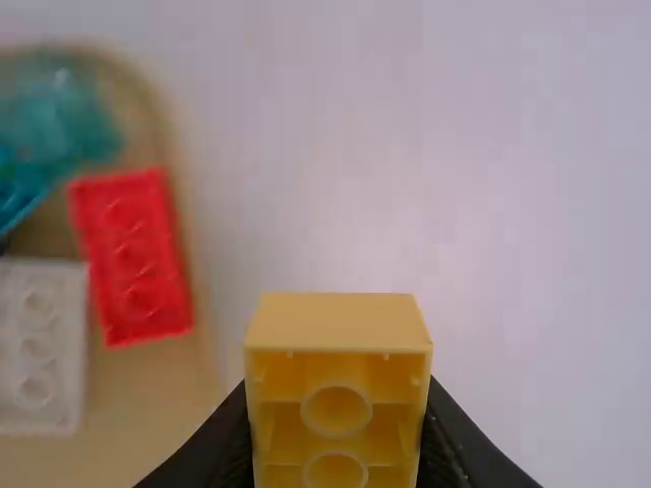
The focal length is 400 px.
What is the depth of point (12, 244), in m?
0.151
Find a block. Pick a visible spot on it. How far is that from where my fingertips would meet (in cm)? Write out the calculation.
Where the fingertips would meet: at (336, 391), depth ≈ 9.5 cm
Block: at (338, 363), depth ≈ 7.1 cm
Ahead = object depth - fingertip depth = 7.1 - 9.5 = -2.4 cm
Right of the fingertips ≈ 0.0 cm
Down from the fingertips ≈ -1.4 cm
Straight-line distance = √(ahead² + right² + down²) = √((-2.4)² + 0.0² + (-1.4)²) = 2.8 cm
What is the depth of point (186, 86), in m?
0.158
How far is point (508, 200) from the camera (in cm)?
18.3
